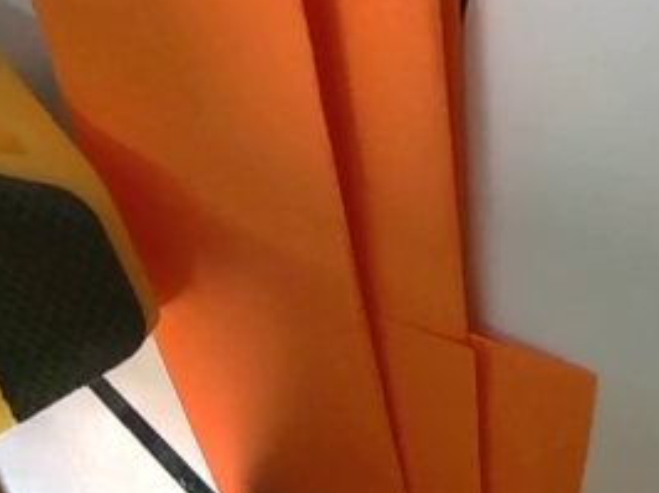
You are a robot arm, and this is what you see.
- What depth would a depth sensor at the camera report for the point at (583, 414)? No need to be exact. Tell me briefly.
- Maybe 0.07 m.
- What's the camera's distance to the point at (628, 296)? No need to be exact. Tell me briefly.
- I'd estimate 0.06 m.
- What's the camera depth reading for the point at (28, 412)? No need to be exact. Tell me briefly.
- Approximately 0.09 m.
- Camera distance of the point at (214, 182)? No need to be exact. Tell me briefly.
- It's 0.08 m away.
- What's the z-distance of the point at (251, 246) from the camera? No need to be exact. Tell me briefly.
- That's 0.08 m.
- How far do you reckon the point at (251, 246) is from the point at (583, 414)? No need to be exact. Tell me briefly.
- ~0.03 m
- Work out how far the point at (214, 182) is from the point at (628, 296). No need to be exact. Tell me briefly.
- Looks like 0.03 m.
